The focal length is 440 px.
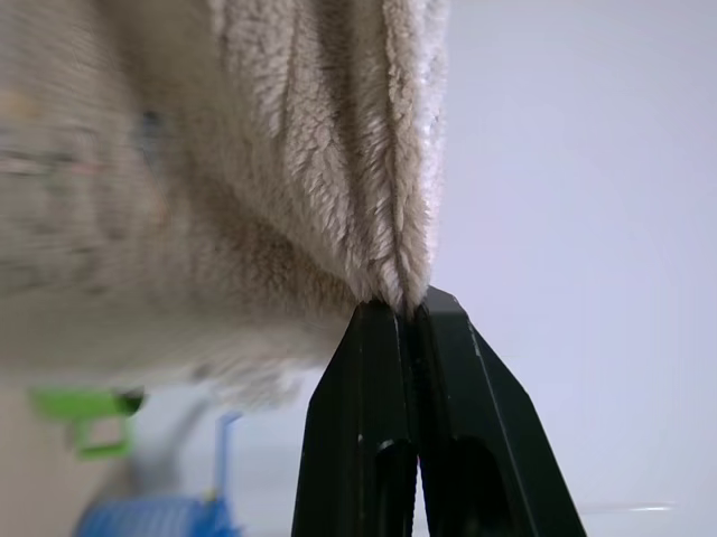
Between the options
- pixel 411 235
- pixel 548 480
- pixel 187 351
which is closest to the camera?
pixel 548 480

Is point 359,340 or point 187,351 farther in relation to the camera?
point 187,351

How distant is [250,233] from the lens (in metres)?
0.113

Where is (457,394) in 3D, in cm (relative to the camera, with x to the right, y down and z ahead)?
(1.5, 1.8, 6.5)

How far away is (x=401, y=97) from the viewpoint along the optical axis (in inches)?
2.88

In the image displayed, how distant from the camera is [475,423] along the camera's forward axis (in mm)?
61

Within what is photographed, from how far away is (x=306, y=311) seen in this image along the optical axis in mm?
105

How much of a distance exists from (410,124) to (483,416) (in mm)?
47

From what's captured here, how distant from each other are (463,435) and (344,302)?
0.040 metres

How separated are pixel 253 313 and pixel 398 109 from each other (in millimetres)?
65

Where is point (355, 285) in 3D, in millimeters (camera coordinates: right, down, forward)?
(1, 3, 82)

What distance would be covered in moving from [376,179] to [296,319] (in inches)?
1.79

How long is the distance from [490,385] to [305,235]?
43mm

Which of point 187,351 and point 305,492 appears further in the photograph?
point 187,351

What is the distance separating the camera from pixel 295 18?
0.266ft

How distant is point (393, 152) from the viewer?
7.5 cm

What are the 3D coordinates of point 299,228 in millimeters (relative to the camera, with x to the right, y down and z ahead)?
(-10, -8, 87)

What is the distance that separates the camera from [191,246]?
118 millimetres

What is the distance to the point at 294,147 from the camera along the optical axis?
83 millimetres

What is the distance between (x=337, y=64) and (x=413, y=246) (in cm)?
3.6

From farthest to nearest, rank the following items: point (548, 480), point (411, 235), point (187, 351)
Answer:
point (187, 351)
point (411, 235)
point (548, 480)

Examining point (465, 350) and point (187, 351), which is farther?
point (187, 351)

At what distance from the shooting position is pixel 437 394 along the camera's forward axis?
66 mm
